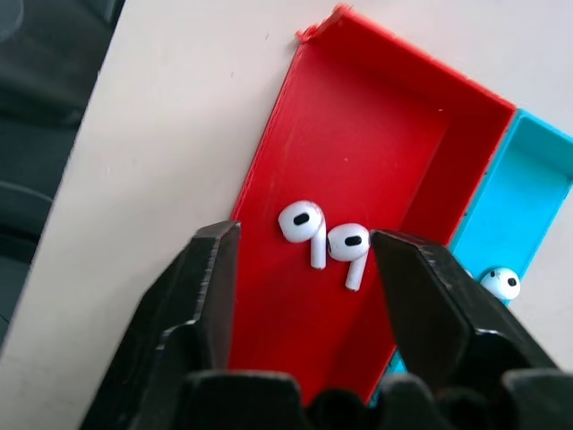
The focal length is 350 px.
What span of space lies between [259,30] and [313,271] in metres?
0.096

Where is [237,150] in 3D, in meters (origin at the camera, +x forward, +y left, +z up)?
(0.135, 0.017, 0.024)

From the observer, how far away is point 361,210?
14.8 centimetres

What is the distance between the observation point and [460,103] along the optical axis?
0.415 feet

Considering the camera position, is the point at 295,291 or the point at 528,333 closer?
the point at 528,333

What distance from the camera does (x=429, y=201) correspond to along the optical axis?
5.56 inches

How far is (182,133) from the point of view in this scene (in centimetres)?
13.1

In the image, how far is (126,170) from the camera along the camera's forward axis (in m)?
0.131

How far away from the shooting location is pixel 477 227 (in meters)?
0.158

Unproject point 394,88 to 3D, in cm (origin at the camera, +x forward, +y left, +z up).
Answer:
(13.5, -4.3, 4.8)

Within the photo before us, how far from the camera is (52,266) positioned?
13.4cm

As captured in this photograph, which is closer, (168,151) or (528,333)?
(528,333)

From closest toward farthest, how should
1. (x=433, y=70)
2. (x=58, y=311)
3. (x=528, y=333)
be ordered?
(x=528, y=333)
(x=433, y=70)
(x=58, y=311)

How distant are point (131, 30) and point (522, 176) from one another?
0.169 meters

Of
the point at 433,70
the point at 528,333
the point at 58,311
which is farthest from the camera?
the point at 58,311

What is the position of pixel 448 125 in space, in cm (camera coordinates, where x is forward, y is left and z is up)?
(14.3, -6.8, 3.6)

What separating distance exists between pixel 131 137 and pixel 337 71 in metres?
0.080

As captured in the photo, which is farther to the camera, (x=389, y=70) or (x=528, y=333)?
(x=389, y=70)

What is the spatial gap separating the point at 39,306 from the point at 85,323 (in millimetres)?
18

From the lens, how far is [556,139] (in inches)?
5.01

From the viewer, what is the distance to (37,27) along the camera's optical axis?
0.240 meters

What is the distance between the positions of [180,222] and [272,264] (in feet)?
0.132

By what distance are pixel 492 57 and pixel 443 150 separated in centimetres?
4.4
